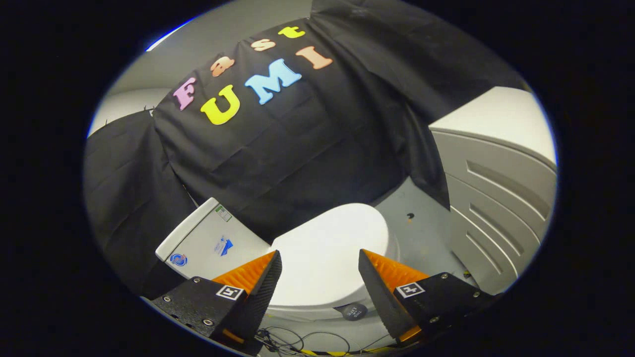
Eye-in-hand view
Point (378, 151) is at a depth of 1107 millimeters.
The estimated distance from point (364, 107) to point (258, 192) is 1014 millimeters.
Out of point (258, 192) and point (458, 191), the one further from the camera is point (258, 192).
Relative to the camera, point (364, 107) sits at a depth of 995 millimeters.
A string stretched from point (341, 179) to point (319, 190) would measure 179 millimeters.
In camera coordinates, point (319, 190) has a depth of 1140 millimeters.
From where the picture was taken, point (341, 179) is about 1136 millimeters away.
